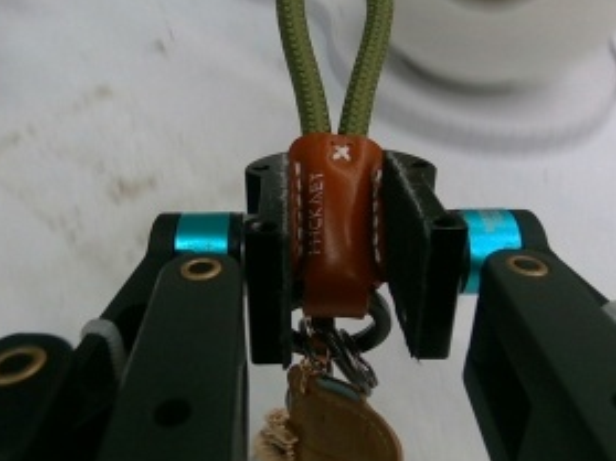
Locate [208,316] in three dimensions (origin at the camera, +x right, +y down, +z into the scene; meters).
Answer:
(-0.013, 0.012, 0.064)

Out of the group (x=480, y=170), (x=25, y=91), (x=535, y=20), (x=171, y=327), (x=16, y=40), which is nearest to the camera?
(x=171, y=327)

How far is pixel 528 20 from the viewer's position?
0.20 m

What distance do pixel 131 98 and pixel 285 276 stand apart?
0.679ft

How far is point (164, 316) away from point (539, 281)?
55mm

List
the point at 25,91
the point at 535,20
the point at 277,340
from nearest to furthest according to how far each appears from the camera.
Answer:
the point at 277,340 → the point at 535,20 → the point at 25,91

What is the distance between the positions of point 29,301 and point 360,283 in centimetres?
14.0

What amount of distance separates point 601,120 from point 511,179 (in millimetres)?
72

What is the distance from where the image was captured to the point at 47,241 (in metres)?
0.20

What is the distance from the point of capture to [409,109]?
24.1 cm

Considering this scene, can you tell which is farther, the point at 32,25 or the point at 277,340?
the point at 32,25

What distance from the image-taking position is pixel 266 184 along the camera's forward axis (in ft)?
0.33

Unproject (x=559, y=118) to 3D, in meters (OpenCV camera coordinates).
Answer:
(0.126, -0.056, 0.240)

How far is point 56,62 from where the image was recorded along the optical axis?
0.890 feet

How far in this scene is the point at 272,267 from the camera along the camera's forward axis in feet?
0.28

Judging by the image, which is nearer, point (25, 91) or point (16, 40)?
point (25, 91)

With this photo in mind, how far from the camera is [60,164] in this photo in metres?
0.22

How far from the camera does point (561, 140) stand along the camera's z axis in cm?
24.1

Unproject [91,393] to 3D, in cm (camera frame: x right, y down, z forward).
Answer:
(-2.8, 2.1, 6.1)

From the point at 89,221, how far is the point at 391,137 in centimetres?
14.8

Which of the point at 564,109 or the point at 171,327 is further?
the point at 564,109

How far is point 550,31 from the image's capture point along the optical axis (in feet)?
0.66

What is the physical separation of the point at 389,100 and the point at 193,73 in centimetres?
11.2
